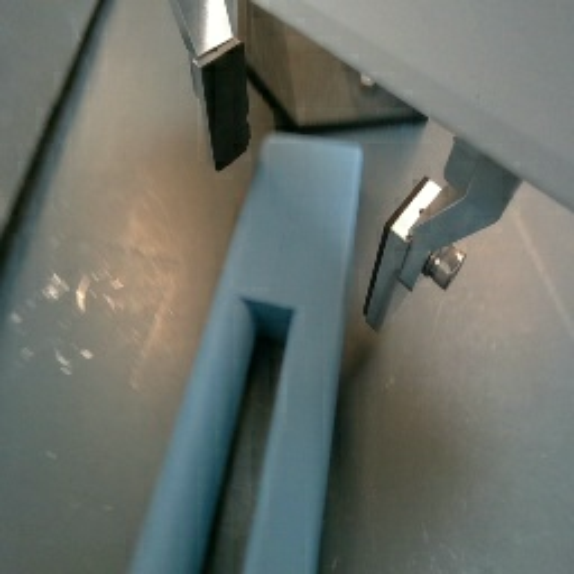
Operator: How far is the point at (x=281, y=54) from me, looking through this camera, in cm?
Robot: about 22.1 centimeters
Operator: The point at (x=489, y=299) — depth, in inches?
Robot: about 5.9 inches
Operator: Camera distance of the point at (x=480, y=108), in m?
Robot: about 0.059 meters
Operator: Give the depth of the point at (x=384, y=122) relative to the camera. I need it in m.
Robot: about 0.203 meters
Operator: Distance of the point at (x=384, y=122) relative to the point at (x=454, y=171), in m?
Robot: about 0.121 meters
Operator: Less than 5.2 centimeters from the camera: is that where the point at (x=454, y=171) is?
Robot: nope
